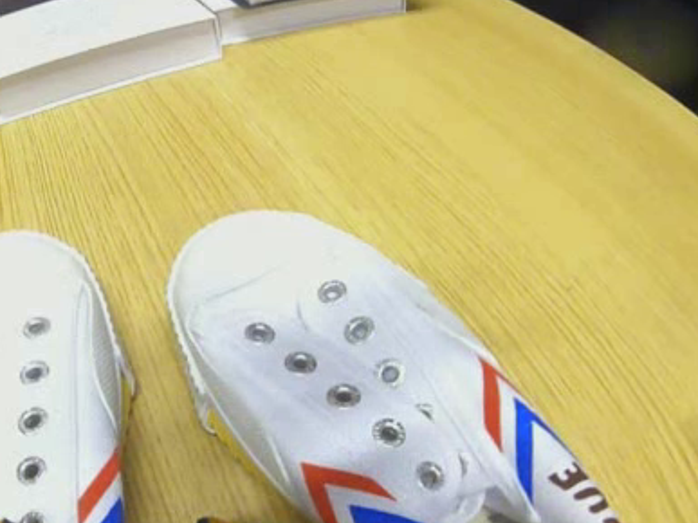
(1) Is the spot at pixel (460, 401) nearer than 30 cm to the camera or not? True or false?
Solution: true
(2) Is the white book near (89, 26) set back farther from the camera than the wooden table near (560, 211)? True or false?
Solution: true
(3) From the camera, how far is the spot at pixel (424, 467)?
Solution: ~15.1 cm
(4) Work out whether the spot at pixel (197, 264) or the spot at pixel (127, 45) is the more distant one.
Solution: the spot at pixel (127, 45)
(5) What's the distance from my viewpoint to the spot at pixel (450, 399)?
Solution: ~16.4 cm
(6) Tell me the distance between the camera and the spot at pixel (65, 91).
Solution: ~32.3 cm
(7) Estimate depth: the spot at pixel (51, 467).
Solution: ~13.2 cm
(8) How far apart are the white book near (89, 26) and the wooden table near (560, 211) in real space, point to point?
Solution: ~31.0 cm
